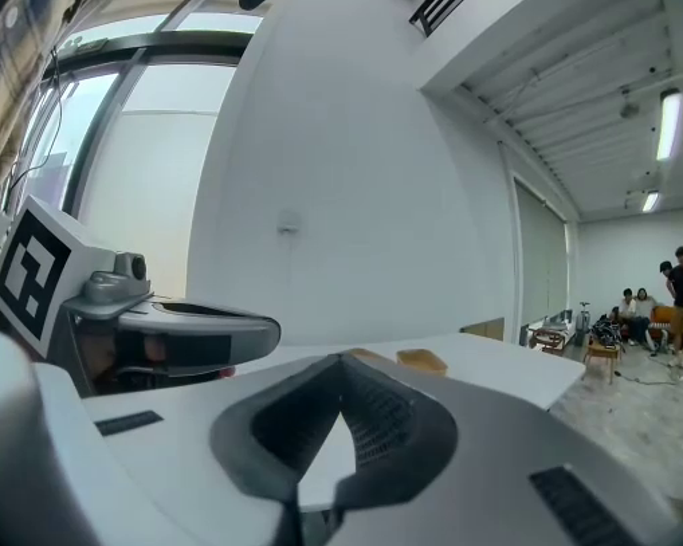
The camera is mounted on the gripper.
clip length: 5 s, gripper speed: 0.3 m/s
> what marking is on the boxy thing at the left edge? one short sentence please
it has a blocky black and white square marker on it.
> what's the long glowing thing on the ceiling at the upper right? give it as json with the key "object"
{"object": "ceiling light"}
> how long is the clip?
5 s
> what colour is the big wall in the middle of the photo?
white
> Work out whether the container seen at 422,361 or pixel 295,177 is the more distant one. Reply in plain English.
Pixel 295,177 is more distant.
